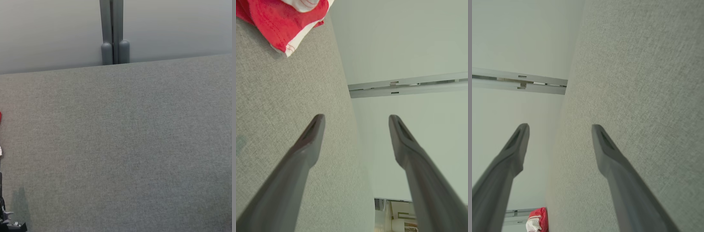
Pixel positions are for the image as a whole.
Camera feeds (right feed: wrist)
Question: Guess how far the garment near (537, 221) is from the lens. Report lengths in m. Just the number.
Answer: 0.526

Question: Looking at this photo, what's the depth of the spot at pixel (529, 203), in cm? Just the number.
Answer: 111.7

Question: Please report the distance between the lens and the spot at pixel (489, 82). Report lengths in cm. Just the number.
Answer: 61.7

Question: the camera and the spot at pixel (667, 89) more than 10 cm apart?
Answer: yes

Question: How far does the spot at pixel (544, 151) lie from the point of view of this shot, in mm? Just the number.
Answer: 914

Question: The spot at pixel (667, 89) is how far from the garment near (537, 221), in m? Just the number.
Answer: 0.592

